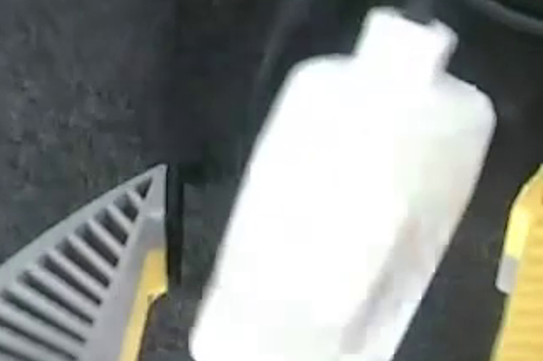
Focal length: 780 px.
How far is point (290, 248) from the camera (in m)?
0.10
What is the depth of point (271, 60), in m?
0.12
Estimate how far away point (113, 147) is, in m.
0.12
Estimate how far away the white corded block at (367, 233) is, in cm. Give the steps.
Real size ~ 2.7 cm
Opposite edges: (246, 175), (436, 266)
Size in pixels = sqrt((436 - 246)**2 + (266 - 175)**2) = 211 px
Depth = focal length * real size / size in pixels = 780 * 2.7 / 211 = 10.0 cm
